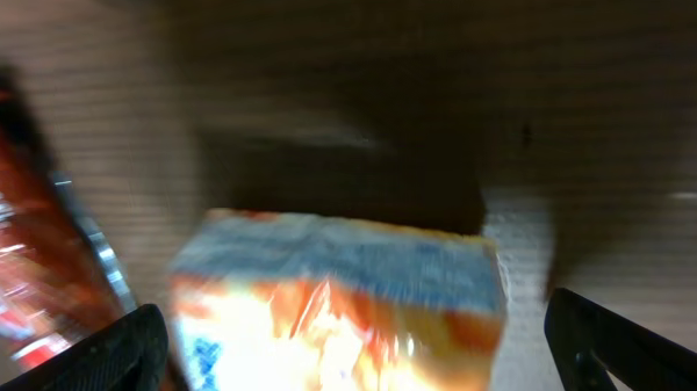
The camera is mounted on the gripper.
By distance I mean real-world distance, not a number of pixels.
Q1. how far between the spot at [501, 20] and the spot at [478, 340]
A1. 2.5 inches

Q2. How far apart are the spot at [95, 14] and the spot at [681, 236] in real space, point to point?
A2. Estimated: 5.8 inches.

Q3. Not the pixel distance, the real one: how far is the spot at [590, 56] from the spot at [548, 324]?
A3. approx 2.5 inches

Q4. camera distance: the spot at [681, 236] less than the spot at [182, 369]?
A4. Yes.

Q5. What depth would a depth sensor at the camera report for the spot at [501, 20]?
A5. Looks like 2.9 inches.

